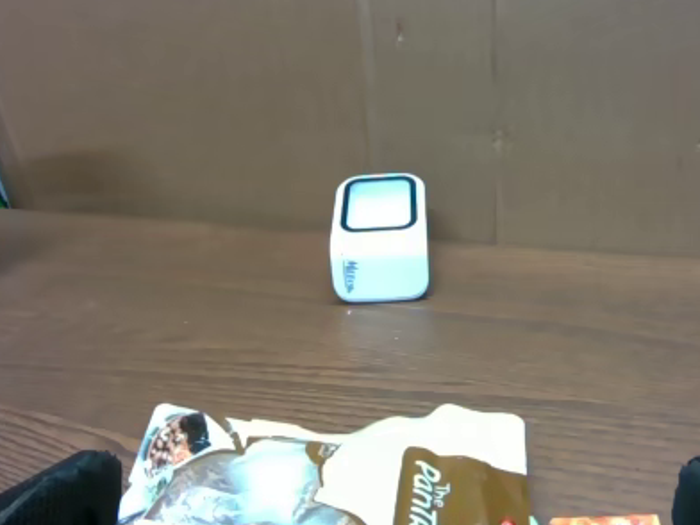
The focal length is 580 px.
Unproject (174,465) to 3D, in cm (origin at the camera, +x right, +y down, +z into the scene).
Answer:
(-9.7, 11.4, 33.1)

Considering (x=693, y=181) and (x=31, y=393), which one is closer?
(x=31, y=393)

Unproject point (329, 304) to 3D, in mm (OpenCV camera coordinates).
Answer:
(-18, 40, 549)

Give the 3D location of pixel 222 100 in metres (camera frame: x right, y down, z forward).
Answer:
(-0.155, -0.199, 0.731)

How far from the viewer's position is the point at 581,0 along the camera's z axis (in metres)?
0.503

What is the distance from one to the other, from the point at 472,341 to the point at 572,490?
165mm

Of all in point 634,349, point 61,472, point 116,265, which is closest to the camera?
point 61,472

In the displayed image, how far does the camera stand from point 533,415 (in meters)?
0.373

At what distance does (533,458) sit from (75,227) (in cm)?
72.5

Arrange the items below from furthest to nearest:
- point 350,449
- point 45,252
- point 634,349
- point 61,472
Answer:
point 45,252
point 634,349
point 350,449
point 61,472

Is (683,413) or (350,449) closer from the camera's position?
(350,449)

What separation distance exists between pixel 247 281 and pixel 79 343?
16.5 cm

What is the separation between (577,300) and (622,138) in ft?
0.547

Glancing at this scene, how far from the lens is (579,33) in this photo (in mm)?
514

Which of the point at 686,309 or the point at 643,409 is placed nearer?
the point at 643,409

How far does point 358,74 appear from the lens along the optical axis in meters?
0.632

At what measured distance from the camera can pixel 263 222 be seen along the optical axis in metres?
0.783

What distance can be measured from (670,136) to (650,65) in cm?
6.8

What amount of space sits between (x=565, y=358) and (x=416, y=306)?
0.479 ft

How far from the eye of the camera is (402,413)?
393 mm

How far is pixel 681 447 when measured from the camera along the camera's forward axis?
32.9 centimetres

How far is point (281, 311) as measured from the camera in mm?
548

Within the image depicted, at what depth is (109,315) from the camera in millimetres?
581
